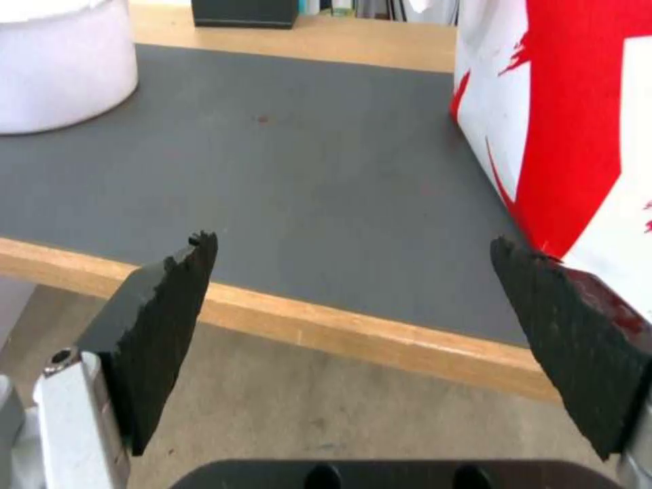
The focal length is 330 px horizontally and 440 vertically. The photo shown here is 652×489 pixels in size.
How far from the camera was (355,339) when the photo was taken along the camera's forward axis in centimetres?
22.1

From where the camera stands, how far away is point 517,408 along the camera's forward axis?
3.429ft

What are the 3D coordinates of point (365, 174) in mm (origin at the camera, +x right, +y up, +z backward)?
(40, 52, -332)

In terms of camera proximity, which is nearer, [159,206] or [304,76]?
[159,206]

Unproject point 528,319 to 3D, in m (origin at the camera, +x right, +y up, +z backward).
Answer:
(0.065, -0.018, -0.105)

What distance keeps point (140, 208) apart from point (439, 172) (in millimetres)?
285

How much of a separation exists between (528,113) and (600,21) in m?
0.057

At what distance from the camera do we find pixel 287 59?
54.3 centimetres

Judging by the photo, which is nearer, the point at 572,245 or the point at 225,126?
the point at 572,245

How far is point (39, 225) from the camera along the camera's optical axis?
0.281m

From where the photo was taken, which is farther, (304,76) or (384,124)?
(304,76)

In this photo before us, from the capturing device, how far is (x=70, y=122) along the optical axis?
1.242ft

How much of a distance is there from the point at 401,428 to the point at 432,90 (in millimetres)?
802

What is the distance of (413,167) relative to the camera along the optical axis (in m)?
0.340

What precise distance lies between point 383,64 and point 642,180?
417 millimetres

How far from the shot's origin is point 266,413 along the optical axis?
1.015 m

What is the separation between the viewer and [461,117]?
33.6 cm

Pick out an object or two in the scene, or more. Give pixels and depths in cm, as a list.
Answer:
- bag [576, 101]: 18.6 cm
